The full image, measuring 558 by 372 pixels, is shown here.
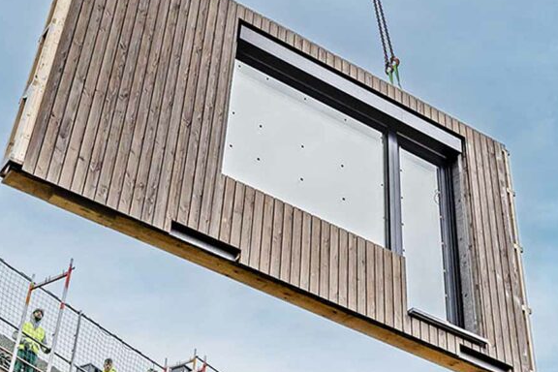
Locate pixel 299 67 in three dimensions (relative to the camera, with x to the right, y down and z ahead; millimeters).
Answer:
(230, -1309, 10775)

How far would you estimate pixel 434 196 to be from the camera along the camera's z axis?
1161cm

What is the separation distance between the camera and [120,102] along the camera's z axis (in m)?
9.08

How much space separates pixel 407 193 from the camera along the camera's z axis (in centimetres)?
1118

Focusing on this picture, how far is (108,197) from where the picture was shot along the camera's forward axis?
28.0ft

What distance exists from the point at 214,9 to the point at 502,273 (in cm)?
444

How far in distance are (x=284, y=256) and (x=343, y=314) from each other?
34.4 inches

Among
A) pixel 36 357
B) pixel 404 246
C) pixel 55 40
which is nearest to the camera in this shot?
pixel 55 40

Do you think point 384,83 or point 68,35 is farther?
point 384,83

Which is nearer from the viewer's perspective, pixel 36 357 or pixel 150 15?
pixel 150 15

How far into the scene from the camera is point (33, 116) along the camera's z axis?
27.5 feet

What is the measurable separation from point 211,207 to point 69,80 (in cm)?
175

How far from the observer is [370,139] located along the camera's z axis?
36.7 ft

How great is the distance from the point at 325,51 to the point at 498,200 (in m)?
2.81

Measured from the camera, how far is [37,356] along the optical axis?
44.3 ft

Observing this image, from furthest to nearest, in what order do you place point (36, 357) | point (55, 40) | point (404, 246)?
point (36, 357)
point (404, 246)
point (55, 40)

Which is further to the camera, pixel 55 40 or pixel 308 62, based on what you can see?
pixel 308 62

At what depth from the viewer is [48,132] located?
843 cm

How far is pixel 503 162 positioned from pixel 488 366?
294 centimetres

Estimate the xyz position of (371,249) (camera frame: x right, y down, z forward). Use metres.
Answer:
(0.97, 0.66, 10.24)

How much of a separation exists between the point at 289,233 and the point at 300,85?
2.03 meters

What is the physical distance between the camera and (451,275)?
11097mm

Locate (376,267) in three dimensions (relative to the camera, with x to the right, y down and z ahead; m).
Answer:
(1.01, 0.84, 10.13)
